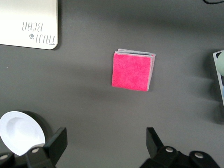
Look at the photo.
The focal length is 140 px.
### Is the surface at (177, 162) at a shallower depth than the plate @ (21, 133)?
yes

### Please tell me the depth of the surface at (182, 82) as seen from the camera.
0.420 m

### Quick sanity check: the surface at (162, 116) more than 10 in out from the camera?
yes

